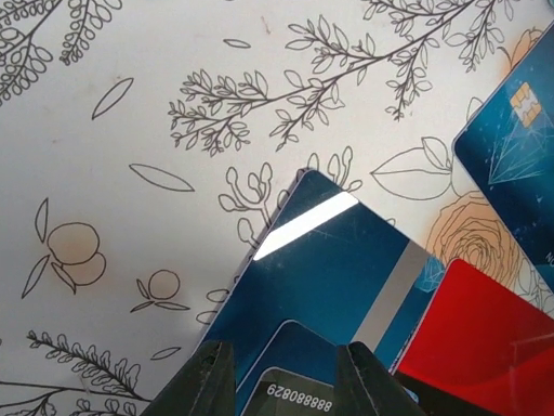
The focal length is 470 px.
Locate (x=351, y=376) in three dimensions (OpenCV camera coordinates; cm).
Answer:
(1.2, 2.8, 7.8)

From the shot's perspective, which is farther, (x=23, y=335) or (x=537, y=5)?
(x=537, y=5)

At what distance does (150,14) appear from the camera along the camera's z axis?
91mm

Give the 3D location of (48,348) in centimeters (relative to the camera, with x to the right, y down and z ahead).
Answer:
(-4.6, 2.8, 9.5)

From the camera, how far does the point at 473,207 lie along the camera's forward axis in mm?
133

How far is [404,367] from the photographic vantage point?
132 mm

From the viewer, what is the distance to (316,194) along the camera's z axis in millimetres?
112

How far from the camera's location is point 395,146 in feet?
0.388

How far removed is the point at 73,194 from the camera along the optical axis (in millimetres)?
91

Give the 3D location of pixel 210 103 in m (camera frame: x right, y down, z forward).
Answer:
(-0.014, -0.022, 0.098)

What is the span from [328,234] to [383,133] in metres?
0.029

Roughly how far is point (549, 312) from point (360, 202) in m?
0.085

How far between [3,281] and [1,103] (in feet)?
0.109

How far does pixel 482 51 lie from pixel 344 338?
0.278 feet

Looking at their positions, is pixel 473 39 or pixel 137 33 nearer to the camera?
pixel 137 33

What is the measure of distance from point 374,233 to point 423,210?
0.053ft

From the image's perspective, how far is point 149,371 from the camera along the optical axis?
0.341 ft

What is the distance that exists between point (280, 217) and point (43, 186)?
50 millimetres

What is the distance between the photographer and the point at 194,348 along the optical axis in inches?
4.21

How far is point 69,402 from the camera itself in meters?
0.098
